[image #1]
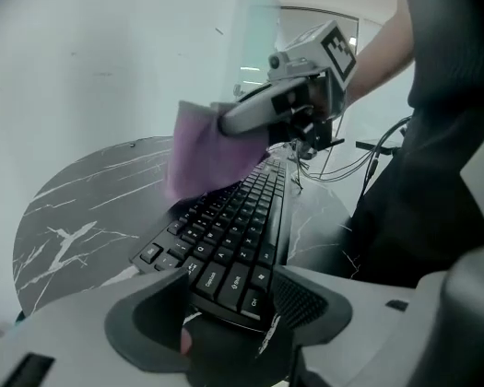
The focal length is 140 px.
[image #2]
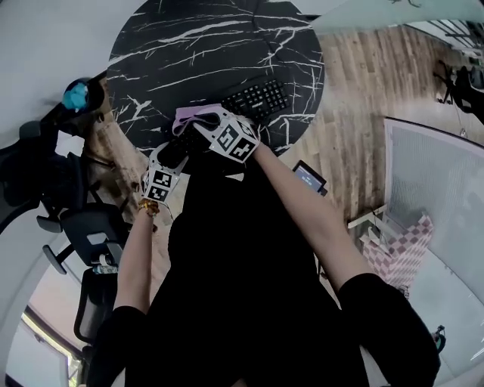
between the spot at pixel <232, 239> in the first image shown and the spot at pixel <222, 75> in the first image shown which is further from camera the spot at pixel <222, 75> in the first image shown
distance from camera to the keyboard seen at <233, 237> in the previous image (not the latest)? 13.9cm
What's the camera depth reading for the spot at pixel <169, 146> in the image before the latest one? 46.4cm
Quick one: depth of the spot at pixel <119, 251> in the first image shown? 11.3cm
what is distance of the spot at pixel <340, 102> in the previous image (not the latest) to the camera 12.8cm
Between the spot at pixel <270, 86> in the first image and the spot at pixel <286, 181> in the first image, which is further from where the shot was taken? the spot at pixel <286, 181> in the first image
